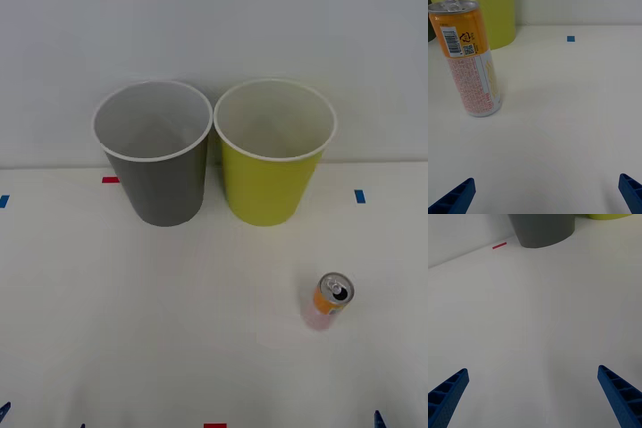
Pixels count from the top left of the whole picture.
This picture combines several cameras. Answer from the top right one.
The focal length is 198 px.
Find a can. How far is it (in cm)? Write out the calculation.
Pixel: (472, 60)
Edges: (448, 63), (490, 50)
Size in the image = √((490 − 448)² + (63 − 50)²) = 44 px
Real size ≈ 4.9 cm
Depth = focal length × real size ÷ size in the image = 198 × 4.9 ÷ 44 = 22.1 cm
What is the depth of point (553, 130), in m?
0.25
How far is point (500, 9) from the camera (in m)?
0.40
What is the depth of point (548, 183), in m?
0.20
